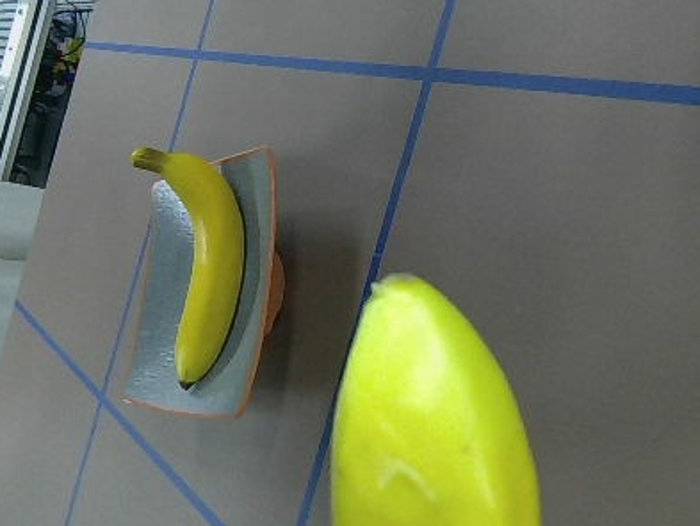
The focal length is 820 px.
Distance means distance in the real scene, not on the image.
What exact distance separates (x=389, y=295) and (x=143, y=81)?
3.046 feet

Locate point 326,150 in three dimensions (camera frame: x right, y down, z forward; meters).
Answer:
(-0.019, -0.093, 0.676)

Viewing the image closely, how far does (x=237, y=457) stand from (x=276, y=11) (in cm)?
41.2

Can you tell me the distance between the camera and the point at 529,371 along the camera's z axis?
47.6 centimetres

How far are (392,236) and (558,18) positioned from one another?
0.621 ft

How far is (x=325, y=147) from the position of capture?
67.9 centimetres

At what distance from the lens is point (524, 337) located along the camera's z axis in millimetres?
483

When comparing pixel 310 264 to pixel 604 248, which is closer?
pixel 604 248

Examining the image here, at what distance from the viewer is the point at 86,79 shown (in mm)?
1186

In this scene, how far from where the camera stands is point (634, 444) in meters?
0.417

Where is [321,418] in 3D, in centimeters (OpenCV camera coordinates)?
(-2.1, 11.5, 62.1)

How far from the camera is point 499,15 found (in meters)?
0.542

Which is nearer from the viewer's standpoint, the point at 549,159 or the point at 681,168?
the point at 681,168

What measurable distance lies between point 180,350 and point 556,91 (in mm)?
371

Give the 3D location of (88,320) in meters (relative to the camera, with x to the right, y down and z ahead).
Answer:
(-0.319, 0.069, 1.016)

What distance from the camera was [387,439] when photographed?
0.448 feet

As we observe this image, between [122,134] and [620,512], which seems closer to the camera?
[620,512]

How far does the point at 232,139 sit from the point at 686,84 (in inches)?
18.98

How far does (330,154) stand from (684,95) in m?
0.313

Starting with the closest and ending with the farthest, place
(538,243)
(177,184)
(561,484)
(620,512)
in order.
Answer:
(620,512) → (561,484) → (538,243) → (177,184)

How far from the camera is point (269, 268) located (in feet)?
1.993

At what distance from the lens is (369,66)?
2.128 ft

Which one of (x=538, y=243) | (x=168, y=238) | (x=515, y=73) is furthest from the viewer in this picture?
(x=168, y=238)
